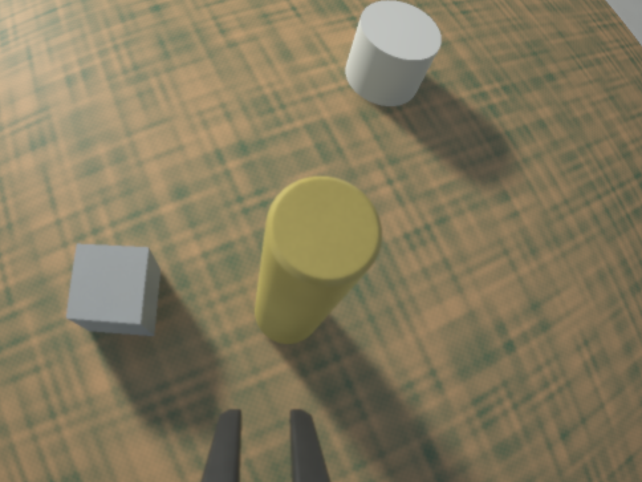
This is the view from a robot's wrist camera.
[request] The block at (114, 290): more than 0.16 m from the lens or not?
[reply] Nope.
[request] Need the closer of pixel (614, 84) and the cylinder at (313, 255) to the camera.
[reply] Between the cylinder at (313, 255) and pixel (614, 84), the nearer to the camera turns out to be the cylinder at (313, 255).
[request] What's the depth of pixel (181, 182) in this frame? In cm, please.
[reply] Looking through the camera, pixel (181, 182) is about 16.4 cm away.
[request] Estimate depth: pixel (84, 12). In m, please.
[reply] The distance between the lens and pixel (84, 12) is 0.185 m.
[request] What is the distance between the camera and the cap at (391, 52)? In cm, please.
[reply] From the lens, the cap at (391, 52) is about 16.1 cm away.
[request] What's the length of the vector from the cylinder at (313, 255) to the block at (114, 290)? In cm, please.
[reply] The distance of the cylinder at (313, 255) from the block at (114, 290) is about 7.2 cm.
